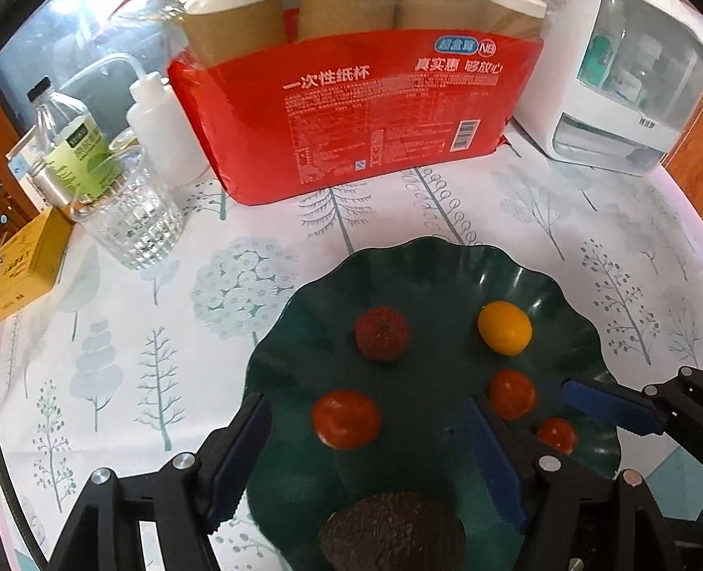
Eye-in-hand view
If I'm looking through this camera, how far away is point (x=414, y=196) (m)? Estimated at 0.264 m.
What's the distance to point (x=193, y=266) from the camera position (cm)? 24.0 cm from the camera.
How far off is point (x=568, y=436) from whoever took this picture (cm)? It's about 13.7 cm away.
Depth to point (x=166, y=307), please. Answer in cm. Its depth is about 22.2 cm.
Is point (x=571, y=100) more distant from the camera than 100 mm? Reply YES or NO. YES.
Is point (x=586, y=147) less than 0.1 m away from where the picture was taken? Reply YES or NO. NO.
